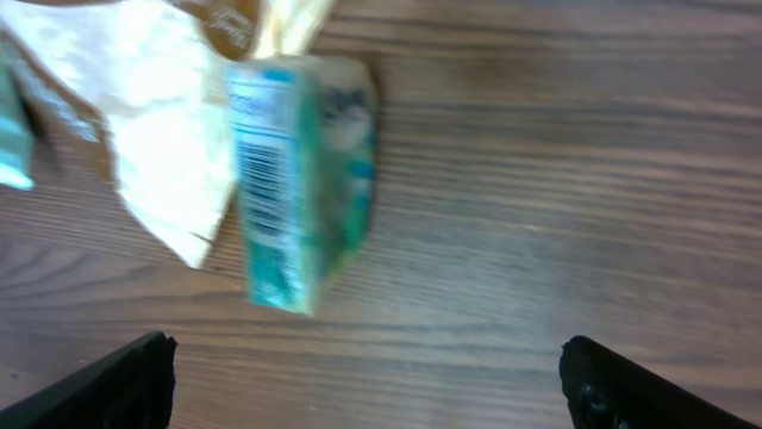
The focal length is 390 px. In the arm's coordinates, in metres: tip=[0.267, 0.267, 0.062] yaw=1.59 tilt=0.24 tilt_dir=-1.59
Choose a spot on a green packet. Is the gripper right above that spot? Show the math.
Green packet: at (303, 97)
Spot straight below the gripper: (419, 230)
Gap right in the picture ≈ -0.023 m
Gap up in the picture ≈ 0.057 m
Picture right, in the arm's axes = (cos(yaw), sin(yaw)) = (cos(1.59), sin(1.59)) = (-0.019, 1.000)
Picture up, in the arm's axes = (-sin(yaw), cos(yaw)) = (-1.000, -0.019)
Move = gap right × picture right + gap up × picture up = -0.023 × (-0.019, 1.000) + 0.057 × (-1.000, -0.019) = (-0.057, -0.024) m
Goal = tip + move = (0.267, 0.267) + (-0.057, -0.024) = (0.210, 0.243) m
Length of the move = √((-0.057)² + (-0.024)²) = 0.062 m
Lined up (within 0.02 m)? 0.062 ≥ 0.02, so no
